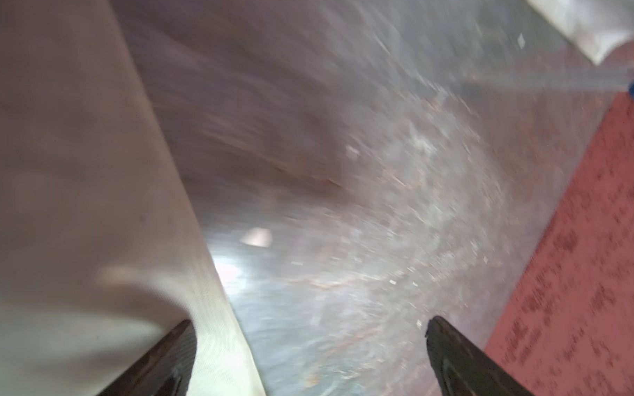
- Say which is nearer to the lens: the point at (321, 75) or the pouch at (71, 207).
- the pouch at (71, 207)
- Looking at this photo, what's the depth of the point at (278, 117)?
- 8.9 cm
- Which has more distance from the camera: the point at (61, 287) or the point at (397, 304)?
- the point at (397, 304)
